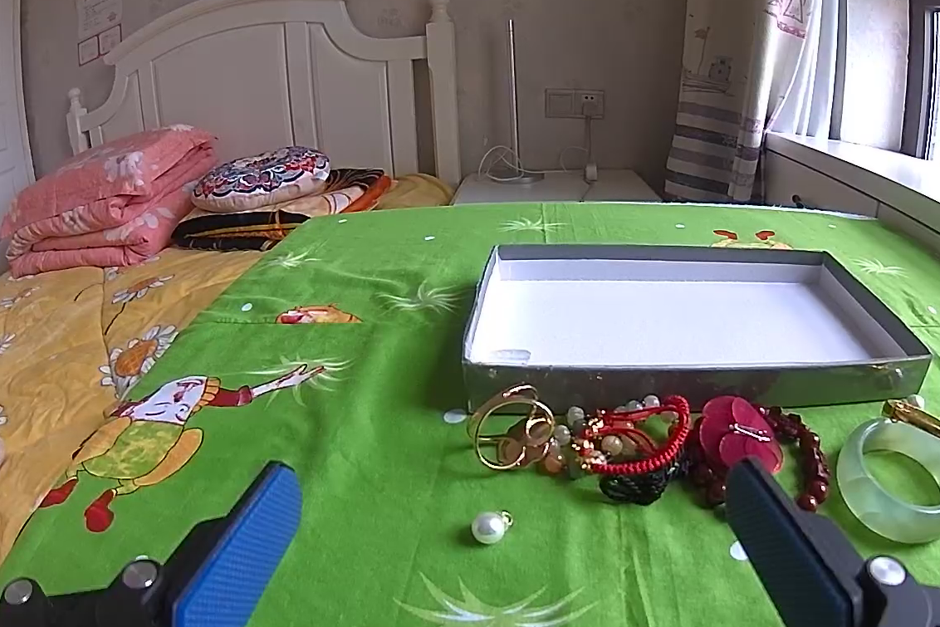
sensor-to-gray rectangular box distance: 35 cm
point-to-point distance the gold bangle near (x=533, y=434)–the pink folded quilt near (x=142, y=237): 131 cm
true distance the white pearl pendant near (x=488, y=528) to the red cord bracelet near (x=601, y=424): 8 cm
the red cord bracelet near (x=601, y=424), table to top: 2 cm
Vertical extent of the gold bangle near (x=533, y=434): 3 cm
